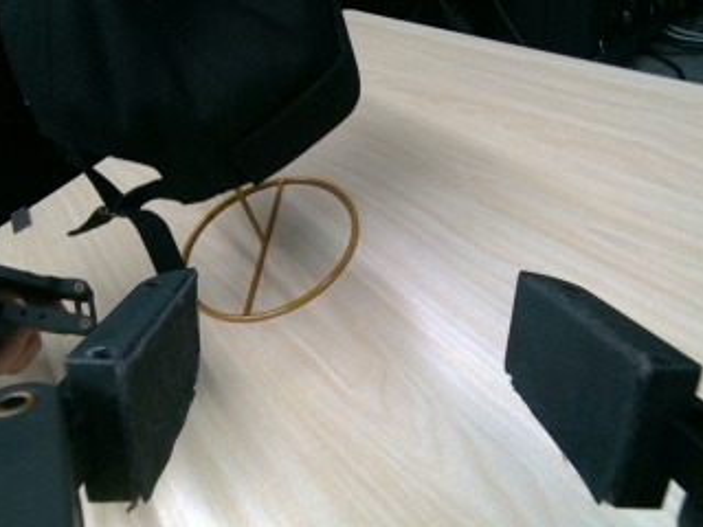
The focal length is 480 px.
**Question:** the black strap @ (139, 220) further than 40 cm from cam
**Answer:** Nope

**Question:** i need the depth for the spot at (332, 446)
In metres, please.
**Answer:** 0.280

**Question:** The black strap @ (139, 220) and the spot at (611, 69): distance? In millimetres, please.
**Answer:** 415

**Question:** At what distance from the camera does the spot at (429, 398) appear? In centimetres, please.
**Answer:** 28.6

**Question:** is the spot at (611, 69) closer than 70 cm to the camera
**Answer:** Yep

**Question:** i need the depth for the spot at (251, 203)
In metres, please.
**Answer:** 0.443

